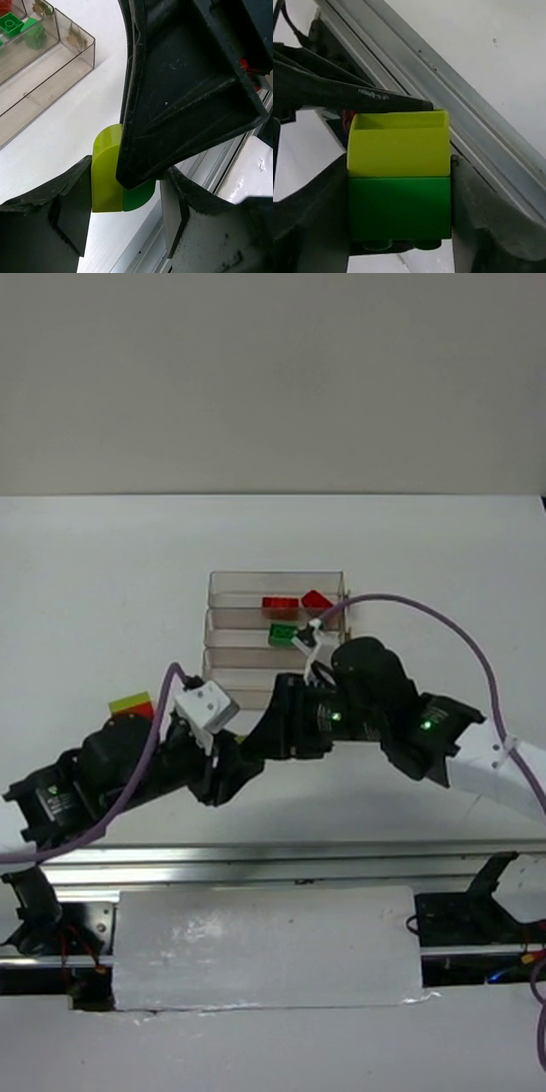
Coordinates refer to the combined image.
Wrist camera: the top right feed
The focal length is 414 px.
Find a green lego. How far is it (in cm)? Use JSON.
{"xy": [399, 206], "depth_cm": 12.5}
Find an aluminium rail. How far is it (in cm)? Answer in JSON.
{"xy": [493, 145], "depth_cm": 34.4}
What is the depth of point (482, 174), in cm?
35.3
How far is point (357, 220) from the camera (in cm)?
12.6
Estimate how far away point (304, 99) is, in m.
0.137
